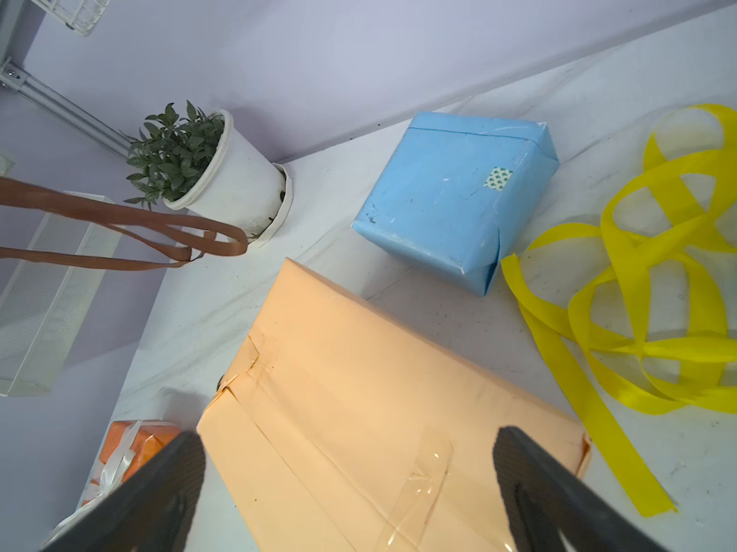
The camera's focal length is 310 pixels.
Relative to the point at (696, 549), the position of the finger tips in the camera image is higher.
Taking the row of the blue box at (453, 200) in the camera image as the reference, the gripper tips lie below it.
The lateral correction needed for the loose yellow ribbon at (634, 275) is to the right.
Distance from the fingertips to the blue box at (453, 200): 225 mm.
